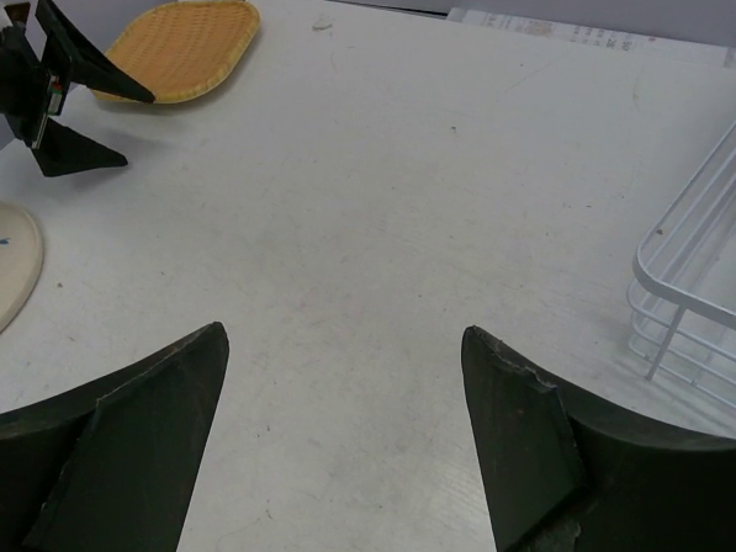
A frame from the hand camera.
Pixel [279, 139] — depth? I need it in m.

around 0.52 m

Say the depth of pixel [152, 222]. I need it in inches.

around 19 in

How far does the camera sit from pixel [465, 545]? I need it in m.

around 0.29 m

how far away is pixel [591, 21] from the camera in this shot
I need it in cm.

around 55 cm

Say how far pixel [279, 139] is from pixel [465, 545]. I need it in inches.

around 16 in

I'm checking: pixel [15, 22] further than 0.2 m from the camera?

yes

